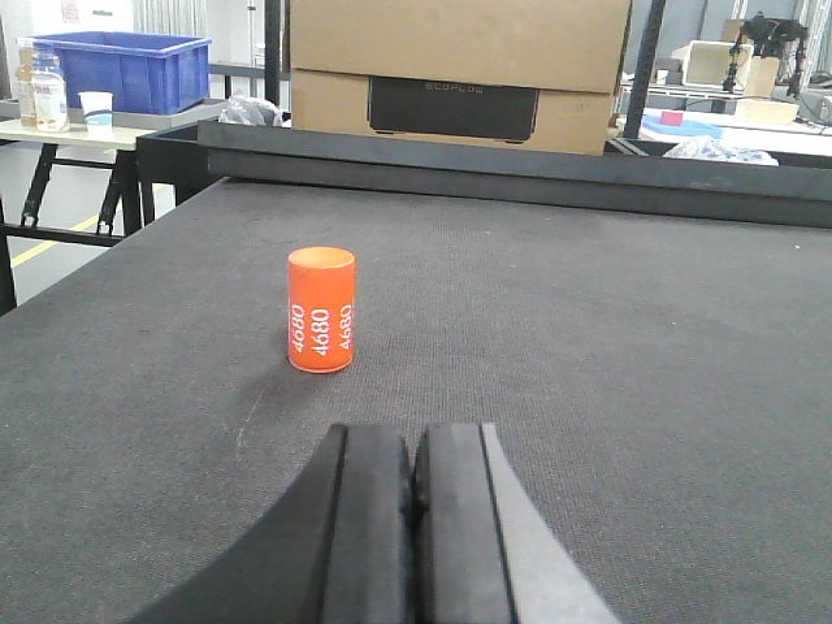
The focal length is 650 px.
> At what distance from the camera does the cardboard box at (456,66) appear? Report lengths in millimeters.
about 911 mm
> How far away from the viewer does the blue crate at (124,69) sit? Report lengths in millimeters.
about 1522 mm
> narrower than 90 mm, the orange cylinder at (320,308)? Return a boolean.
true
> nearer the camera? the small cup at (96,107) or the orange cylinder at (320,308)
the orange cylinder
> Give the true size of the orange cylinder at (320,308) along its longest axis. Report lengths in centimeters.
about 8.8 cm
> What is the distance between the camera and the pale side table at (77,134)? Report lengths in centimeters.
about 143.4 cm
